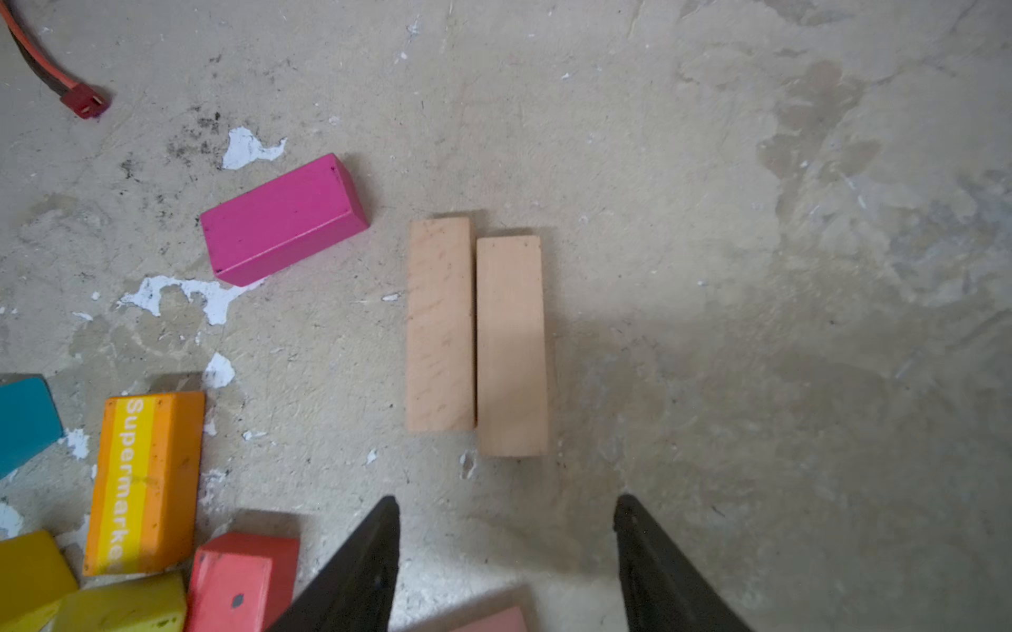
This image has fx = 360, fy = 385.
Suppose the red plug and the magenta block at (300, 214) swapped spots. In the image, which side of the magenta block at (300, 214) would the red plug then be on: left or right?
right
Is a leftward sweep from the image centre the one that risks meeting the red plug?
yes
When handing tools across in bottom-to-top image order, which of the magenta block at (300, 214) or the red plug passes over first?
the magenta block
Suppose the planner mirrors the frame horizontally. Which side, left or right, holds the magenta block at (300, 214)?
right
